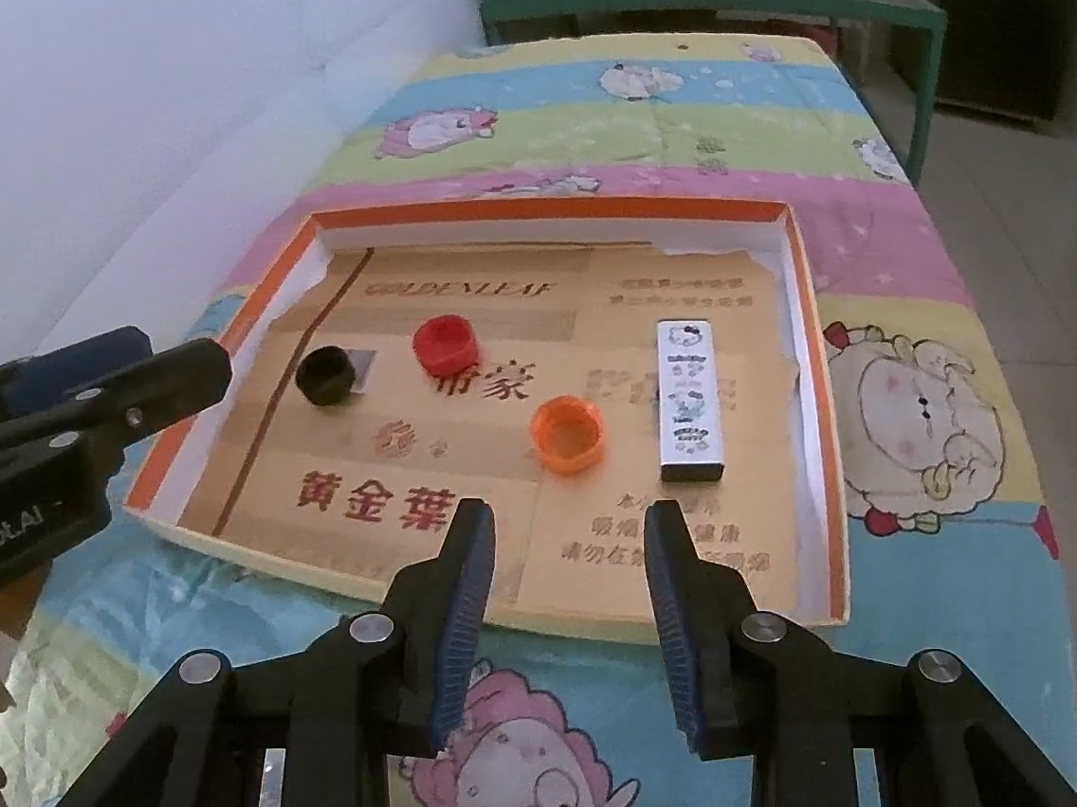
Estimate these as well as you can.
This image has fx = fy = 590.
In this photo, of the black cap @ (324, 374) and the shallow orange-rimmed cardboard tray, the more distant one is the black cap.
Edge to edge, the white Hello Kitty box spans 1 inch.
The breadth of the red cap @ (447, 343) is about 1 inch.
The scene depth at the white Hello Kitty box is 9 inches.
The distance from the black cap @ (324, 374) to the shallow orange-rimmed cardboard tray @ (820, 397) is 9 inches.
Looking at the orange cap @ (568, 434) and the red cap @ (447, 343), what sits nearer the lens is the orange cap.
